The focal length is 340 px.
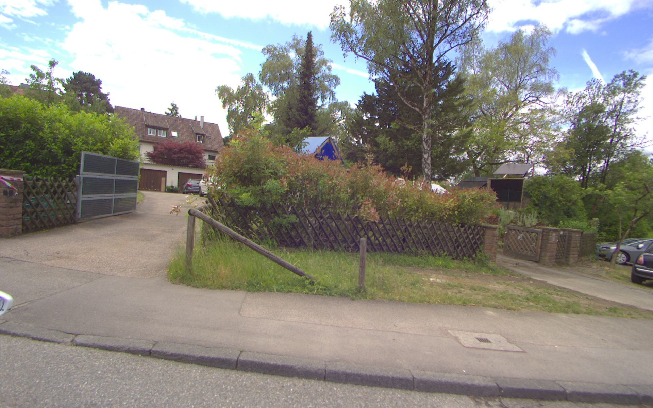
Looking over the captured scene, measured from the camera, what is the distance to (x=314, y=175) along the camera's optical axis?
25.7 ft

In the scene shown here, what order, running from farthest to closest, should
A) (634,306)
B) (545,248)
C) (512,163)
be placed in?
(512,163) > (545,248) > (634,306)

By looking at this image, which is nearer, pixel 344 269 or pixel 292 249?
pixel 344 269

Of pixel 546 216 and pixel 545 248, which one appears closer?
pixel 545 248

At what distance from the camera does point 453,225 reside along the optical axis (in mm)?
8948

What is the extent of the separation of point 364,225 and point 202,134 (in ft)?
157

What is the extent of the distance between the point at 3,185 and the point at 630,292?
13989 mm

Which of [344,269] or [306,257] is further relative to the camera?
[306,257]

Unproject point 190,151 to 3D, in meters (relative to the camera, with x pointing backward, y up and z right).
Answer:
(-42.73, 7.51, -17.47)

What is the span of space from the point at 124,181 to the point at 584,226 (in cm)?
1805

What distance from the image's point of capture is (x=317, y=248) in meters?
7.77

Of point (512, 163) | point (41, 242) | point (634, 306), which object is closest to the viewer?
point (41, 242)

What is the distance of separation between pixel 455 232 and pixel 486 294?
2.87m

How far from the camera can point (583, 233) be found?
12161 millimetres

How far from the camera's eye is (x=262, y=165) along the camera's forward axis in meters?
7.04

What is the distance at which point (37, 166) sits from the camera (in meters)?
9.53

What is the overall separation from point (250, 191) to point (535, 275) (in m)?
8.08

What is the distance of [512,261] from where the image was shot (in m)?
11.1

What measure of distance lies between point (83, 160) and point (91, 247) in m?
3.36

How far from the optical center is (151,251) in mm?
6448

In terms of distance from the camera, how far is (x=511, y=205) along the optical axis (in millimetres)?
17978

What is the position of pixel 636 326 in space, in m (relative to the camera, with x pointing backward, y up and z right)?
(-5.33, -1.73, 4.90)

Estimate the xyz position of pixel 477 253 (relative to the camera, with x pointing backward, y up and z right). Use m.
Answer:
(-9.36, -1.07, 4.18)
